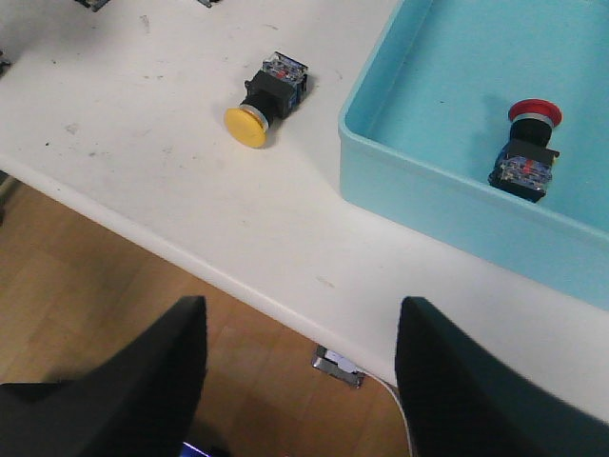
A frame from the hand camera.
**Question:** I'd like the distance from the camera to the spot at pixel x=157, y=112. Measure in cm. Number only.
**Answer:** 39.9

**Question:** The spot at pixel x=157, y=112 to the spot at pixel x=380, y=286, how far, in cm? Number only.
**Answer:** 23.4

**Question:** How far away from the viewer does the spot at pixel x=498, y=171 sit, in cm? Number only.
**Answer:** 36.5

